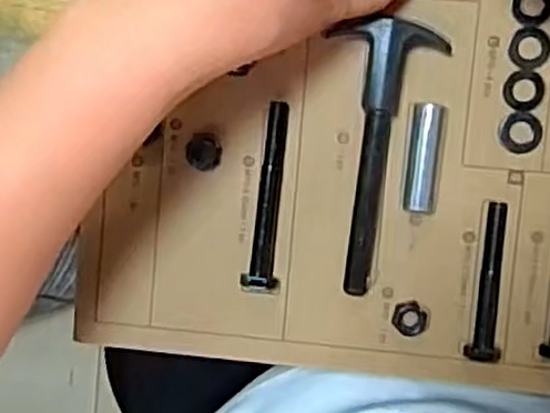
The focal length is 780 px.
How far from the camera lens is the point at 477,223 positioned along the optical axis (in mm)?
378

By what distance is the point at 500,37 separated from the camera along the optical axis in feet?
1.213

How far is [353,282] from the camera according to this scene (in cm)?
37.8

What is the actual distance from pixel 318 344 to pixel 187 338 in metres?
0.067

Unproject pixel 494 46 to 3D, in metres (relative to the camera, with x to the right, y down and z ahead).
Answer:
(0.104, -0.076, 0.371)

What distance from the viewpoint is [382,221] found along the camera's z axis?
384mm

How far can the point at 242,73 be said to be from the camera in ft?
1.249

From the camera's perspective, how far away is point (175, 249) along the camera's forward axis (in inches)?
15.48

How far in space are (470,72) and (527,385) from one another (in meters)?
0.153

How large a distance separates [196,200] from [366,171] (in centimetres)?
8.6

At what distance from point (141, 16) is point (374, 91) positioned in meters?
0.126

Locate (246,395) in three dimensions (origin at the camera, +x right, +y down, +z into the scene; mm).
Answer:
(-17, 113, 465)

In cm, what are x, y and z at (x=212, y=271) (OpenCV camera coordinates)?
(-3.2, 3.3, 39.1)

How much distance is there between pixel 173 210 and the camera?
39.2 centimetres

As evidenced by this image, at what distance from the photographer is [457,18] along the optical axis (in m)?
0.370

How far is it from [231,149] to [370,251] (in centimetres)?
8.5

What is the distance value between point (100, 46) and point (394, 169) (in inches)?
6.42

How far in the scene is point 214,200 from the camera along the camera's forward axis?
38.9 centimetres
